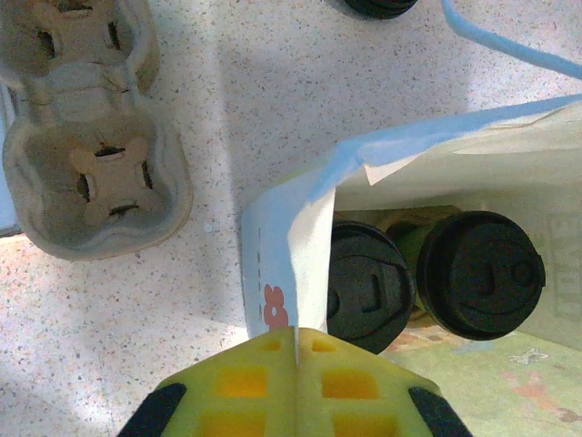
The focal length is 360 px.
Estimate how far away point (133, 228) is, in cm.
23.1
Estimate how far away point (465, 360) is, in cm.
24.0
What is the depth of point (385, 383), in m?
0.064
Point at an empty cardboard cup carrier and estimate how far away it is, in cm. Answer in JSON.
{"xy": [92, 137], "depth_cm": 24.6}
